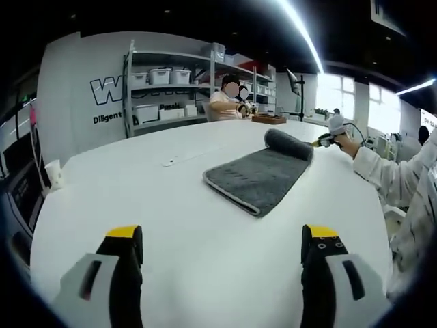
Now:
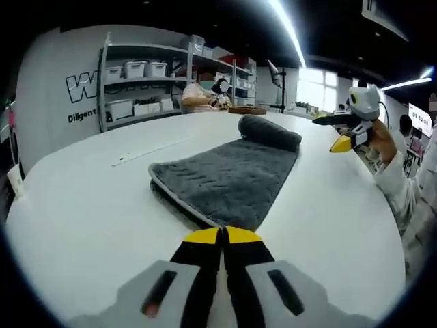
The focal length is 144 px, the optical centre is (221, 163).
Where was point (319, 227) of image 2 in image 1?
[316, 208]
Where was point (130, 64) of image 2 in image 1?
[155, 71]
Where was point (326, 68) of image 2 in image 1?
[343, 74]
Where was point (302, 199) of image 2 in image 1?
[307, 192]
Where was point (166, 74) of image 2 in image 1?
[190, 81]
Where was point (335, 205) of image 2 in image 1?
[331, 197]
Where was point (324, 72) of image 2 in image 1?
[342, 78]
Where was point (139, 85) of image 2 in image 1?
[164, 91]
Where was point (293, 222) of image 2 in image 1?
[300, 203]
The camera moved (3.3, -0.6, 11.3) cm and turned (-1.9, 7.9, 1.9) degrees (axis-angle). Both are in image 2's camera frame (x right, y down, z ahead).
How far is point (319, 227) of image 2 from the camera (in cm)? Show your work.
Match in image 1: (316, 208)
Lens distortion: too large to triangulate
Estimated depth ≈ 13.0 cm
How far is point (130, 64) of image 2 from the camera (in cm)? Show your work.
Match in image 1: (155, 71)
Lens distortion: too large to triangulate
Estimated depth ≈ 129.8 cm
